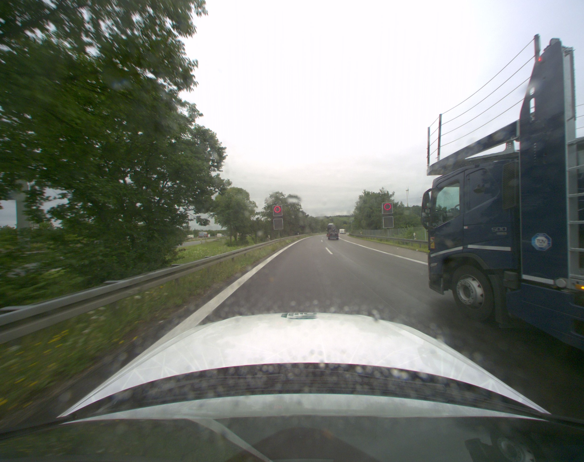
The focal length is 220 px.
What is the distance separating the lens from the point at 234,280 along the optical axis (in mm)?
6973

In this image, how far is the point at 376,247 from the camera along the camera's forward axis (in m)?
20.3

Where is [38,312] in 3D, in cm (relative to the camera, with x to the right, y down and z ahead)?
(-296, 93, 251)

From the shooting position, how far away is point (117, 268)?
757 centimetres

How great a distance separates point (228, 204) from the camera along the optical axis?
34464 mm

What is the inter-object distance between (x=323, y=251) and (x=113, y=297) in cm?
1463

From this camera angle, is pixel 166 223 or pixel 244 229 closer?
pixel 166 223

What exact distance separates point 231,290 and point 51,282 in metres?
3.32

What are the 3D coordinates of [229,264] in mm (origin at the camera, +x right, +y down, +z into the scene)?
(-2781, 1430, 9143)

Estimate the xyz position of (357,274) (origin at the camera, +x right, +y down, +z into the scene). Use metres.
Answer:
(2.16, 1.56, 7.76)

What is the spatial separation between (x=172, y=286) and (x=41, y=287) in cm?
313

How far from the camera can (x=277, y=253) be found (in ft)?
50.1

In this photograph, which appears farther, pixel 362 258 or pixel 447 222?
pixel 362 258

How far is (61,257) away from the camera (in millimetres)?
3950

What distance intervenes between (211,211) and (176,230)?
76.6 inches

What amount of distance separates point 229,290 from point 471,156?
5959 mm

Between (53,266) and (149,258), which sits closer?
(53,266)

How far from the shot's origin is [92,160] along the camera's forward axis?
215 inches

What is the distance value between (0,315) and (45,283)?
0.53 m

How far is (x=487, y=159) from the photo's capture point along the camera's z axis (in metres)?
4.11

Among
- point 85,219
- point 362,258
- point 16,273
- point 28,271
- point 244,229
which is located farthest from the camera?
point 244,229

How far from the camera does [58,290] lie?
10.6 feet

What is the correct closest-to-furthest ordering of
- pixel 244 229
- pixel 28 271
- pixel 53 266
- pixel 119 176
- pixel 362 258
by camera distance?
pixel 28 271 < pixel 53 266 < pixel 119 176 < pixel 362 258 < pixel 244 229
